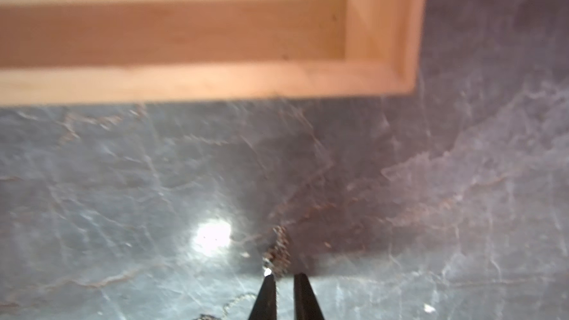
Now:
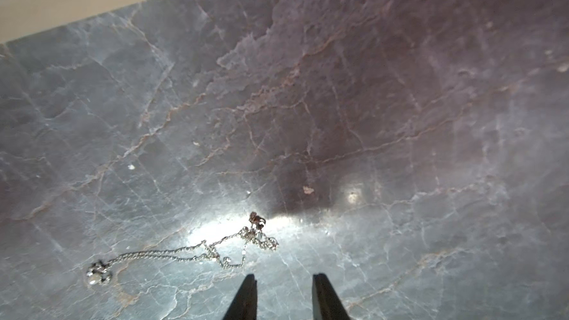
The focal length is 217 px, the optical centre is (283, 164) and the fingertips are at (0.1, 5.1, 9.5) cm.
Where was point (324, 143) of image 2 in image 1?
[462, 268]
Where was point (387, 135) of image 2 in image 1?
[526, 272]
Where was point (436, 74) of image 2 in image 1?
out of view
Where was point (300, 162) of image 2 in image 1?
[431, 282]
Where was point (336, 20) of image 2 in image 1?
[517, 159]
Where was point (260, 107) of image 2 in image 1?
[410, 223]
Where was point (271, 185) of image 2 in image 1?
[393, 298]
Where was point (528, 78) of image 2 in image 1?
out of view
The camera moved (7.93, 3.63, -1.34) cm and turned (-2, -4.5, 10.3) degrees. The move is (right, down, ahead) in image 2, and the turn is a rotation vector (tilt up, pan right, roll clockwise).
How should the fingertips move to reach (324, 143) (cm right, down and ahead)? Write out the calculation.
In image 1: (462, 268)
Lens distortion: small
With the camera's turn undone = (462, 268) rotated by (2, 4.5, -10.3) degrees = (506, 229)
Shift in x = 506 - 324 = 182 px
Pixels from centre = 506 - 283 = 223 px
Depth = (focal length · move right - pixels from centre · move ahead) / shift = (217 · 7.93 - 223 · (-1.34)) / 182 = (1720.81 - (-298.82)) / 182 = 2019.63 / 182 = 11.1 cm
Right of the camera = (x - centre x) · depth / focal length = (324 - 283) · 11.1 / 217 = 2.1 cm
Down from the camera = (y - centre y) · depth / focal length = (143 - 164) · 11.1 / 217 = -1.1 cm
Offset = (right, down, depth) - fingertips = (2.1, -1.1, 11.1) - (0.1, 5.1, 9.5) = (2.0, -6.2, 1.6) cm
Is that point where the fingertips would close? no
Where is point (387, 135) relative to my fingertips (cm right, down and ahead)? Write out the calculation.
In image 1: (526, 272)
Lens distortion: small
With the camera's turn undone = (526, 272) rotated by (2, 4.5, -10.3) degrees = (581, 223)
Shift in x = 581 - 387 = 194 px
Pixels from centre = 581 - 283 = 298 px
Depth = (focal length · move right - pixels from centre · move ahead) / shift = (217 · 7.93 - 298 · (-1.34)) / 194 = (1720.81 - (-399.32)) / 194 = 2120.13 / 194 = 10.9 cm
Right of the camera ≈ 5.2 cm
Down from the camera ≈ -1.3 cm
Offset = (right, down, depth) - fingertips = (5.2, -1.3, 10.9) - (0.1, 5.1, 9.5) = (5.1, -6.4, 1.4) cm
Is that point where the fingertips would close? no
